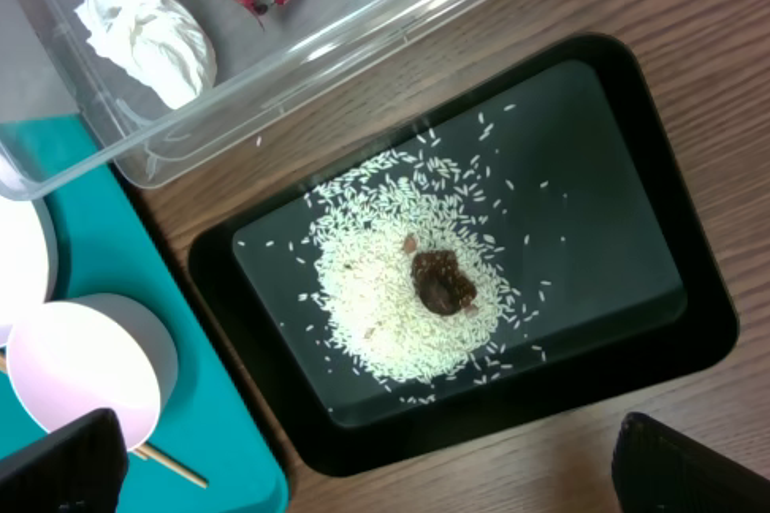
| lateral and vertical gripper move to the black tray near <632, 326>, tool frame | right by 16 centimetres, then down by 10 centimetres |
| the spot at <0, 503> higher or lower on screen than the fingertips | lower |
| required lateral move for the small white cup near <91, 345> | left |
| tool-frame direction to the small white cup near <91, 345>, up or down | down |
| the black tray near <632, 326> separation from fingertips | 27 centimetres |
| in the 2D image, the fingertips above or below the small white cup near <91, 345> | below |
